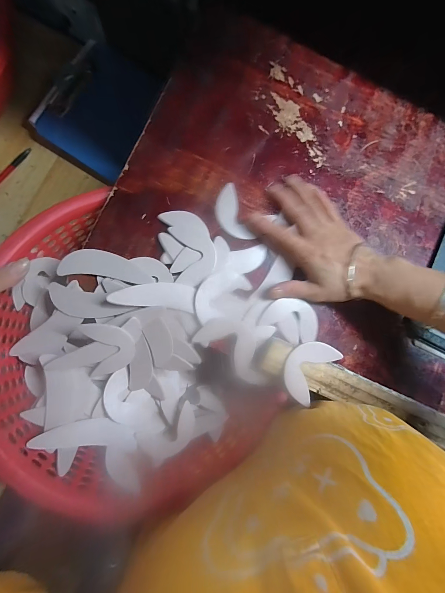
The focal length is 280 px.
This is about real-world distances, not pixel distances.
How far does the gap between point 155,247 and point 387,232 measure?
27.8 cm

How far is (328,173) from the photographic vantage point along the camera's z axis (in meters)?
0.334

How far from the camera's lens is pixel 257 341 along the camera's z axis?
0.300 m

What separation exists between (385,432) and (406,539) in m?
0.077

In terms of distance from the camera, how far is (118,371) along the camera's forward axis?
0.301m

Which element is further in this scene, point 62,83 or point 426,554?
point 62,83

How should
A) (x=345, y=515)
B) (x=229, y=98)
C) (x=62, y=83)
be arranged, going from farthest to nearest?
(x=62, y=83)
(x=229, y=98)
(x=345, y=515)

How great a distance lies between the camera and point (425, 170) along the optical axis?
1.149 feet

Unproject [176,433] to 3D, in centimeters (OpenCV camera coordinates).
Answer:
(-5.4, 16.1, 32.6)

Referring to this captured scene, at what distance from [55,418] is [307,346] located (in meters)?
0.269

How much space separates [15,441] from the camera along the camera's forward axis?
0.846 feet

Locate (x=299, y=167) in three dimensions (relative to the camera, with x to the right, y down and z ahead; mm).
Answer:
(91, -153, 329)

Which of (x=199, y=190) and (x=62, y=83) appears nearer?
(x=199, y=190)

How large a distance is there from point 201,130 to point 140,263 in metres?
0.169

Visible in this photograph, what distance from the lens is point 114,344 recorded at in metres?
0.281

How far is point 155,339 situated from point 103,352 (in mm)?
53

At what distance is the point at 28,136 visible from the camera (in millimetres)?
510

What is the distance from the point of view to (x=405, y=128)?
351 millimetres

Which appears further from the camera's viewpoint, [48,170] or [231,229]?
[48,170]

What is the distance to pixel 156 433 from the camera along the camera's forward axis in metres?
0.316

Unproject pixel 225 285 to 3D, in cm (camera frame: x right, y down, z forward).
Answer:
(0.3, -1.2, 29.9)

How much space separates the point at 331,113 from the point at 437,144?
145mm

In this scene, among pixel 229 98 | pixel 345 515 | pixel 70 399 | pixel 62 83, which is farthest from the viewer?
pixel 62 83
